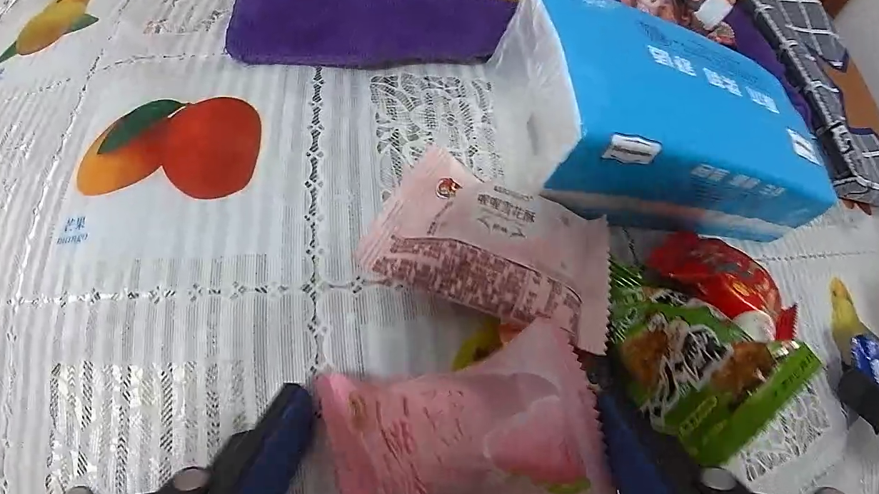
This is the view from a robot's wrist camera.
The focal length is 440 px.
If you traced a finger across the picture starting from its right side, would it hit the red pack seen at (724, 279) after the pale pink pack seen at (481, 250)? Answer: No.
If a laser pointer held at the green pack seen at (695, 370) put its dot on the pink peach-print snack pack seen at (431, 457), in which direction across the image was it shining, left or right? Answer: Left.
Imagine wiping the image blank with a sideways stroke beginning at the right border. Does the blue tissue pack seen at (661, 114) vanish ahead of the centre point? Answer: Yes.
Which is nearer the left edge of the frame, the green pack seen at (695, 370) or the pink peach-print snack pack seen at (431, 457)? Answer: The pink peach-print snack pack.
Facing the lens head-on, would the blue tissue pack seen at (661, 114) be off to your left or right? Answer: Left.
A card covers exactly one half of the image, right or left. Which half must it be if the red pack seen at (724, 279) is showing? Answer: Left.
